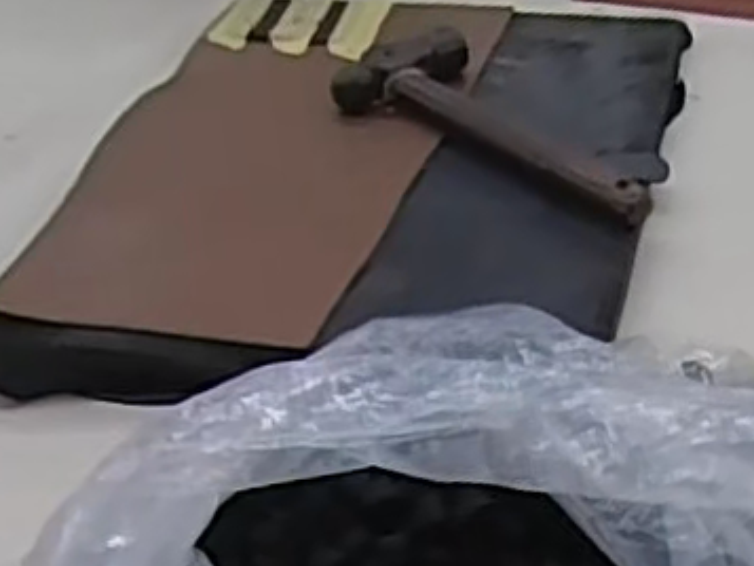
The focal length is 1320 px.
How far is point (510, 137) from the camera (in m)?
0.641
